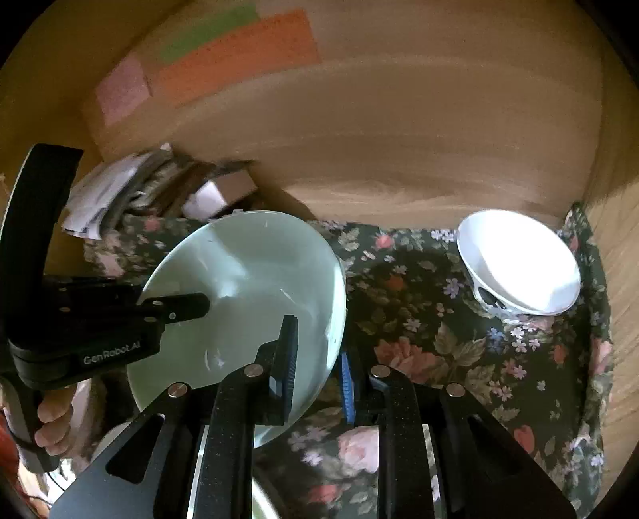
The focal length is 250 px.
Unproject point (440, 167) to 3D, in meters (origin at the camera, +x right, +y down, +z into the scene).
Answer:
(0.135, -0.103, 0.221)

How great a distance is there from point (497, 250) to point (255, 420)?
11.05 inches

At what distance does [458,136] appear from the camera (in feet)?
0.62

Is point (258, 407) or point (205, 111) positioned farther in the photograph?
point (205, 111)

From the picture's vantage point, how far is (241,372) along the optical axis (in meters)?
0.08

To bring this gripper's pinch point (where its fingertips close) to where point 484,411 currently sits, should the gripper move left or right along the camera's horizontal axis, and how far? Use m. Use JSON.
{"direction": "right", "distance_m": 0.052}

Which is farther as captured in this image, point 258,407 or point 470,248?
point 470,248

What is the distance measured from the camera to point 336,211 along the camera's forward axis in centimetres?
30.6

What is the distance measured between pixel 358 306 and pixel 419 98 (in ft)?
0.68

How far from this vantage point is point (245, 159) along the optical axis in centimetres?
28.5

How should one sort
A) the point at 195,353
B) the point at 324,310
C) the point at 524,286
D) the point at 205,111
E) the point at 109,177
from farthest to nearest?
the point at 109,177 → the point at 205,111 → the point at 524,286 → the point at 195,353 → the point at 324,310

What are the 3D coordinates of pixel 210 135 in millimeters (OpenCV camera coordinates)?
(-132, -167, 267)

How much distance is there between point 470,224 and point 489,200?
0.05 metres

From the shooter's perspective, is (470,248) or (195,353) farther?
(470,248)

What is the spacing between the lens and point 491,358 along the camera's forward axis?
157 mm

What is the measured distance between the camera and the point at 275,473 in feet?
0.43

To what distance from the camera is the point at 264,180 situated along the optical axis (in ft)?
0.99

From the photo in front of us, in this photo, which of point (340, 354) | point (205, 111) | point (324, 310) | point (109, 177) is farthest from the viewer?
point (109, 177)

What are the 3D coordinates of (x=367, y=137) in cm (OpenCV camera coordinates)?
(5.6, -13.1, 22.5)

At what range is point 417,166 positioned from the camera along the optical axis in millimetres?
230

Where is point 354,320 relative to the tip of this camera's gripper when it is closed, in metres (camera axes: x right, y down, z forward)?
(0.037, 0.014, 0.088)

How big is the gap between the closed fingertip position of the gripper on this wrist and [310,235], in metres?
0.05

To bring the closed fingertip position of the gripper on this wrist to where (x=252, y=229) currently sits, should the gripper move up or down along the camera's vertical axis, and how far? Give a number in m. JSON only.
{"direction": "up", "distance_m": 0.060}

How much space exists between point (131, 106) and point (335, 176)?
1.107 feet

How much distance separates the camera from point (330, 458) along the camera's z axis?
0.446ft

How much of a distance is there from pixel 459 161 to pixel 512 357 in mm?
196

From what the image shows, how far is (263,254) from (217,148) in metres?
0.21
